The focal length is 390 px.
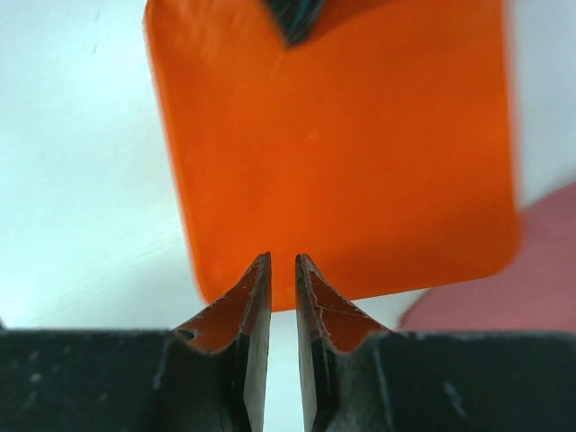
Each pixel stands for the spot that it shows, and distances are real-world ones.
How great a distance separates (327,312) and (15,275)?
29.7 cm

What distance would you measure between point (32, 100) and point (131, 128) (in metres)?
0.071

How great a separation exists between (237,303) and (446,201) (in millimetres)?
155

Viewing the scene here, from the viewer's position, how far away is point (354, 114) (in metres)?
0.207

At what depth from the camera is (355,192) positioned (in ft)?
0.699

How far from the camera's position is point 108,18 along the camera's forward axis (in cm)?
25.6

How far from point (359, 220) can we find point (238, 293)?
127 millimetres

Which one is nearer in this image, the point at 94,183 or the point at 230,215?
the point at 230,215

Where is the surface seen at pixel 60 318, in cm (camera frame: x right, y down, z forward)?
(-17.5, 7.9, 29.7)

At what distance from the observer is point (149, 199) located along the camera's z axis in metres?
0.279

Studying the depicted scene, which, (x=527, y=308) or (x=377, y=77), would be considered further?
(x=527, y=308)

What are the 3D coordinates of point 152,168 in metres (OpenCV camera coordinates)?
(-0.096, -0.033, 0.275)

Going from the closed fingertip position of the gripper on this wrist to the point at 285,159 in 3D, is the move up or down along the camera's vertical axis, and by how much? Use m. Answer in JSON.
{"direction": "up", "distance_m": 0.048}

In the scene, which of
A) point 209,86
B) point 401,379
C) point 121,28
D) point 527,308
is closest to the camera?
point 401,379

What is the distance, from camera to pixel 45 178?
0.277 m

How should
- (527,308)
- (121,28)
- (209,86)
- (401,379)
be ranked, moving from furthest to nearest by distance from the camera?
(527,308), (121,28), (209,86), (401,379)

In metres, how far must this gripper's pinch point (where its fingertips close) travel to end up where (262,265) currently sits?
0.023

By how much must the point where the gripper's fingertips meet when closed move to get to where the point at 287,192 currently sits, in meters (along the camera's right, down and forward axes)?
(0.002, -0.030, 0.064)

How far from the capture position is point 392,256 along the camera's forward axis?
0.718ft

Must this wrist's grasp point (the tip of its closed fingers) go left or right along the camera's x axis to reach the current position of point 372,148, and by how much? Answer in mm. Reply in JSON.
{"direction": "right", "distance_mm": 47}

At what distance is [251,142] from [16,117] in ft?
0.599

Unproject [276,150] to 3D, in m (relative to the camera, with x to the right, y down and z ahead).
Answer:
(-0.006, -0.035, 0.210)

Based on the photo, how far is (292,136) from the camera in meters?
0.209

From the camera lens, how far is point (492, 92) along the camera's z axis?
0.653 ft

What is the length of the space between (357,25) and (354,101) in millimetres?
37

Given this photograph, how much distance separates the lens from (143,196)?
10.96 inches
